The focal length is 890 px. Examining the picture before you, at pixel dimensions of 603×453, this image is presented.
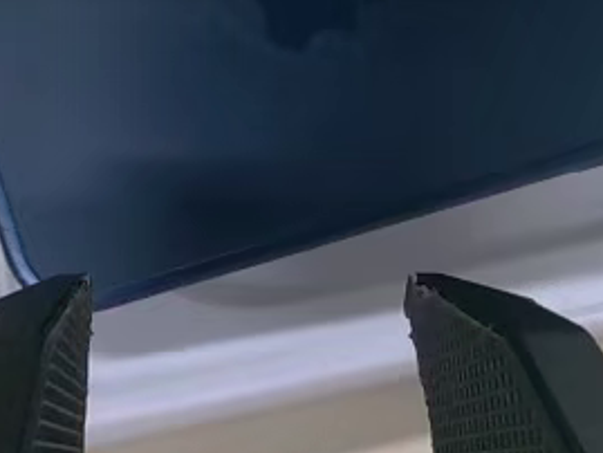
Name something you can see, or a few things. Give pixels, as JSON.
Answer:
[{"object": "white moulded insert", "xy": [308, 328]}]

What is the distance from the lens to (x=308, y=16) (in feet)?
0.396

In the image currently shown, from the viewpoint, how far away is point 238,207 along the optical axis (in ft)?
0.403

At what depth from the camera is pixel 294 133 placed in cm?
12.2

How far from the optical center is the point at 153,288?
125 millimetres

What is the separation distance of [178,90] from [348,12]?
0.025 meters

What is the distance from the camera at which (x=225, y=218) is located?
0.123 meters

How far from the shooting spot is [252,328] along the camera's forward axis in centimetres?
15.8

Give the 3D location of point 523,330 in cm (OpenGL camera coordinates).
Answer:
(1.9, -0.9, -7.9)

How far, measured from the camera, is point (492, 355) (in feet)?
0.261

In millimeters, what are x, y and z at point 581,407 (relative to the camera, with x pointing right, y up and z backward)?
(21, -14, -71)

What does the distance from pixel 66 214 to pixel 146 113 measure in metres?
0.018

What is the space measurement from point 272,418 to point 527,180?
58mm

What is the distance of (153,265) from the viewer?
0.124m
